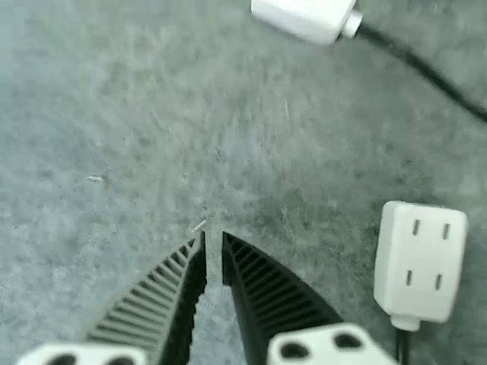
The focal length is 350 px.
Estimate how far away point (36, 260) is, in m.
0.160
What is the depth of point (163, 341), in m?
0.076
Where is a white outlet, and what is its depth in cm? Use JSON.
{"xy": [423, 262], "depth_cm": 13.2}
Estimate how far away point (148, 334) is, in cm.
7.9
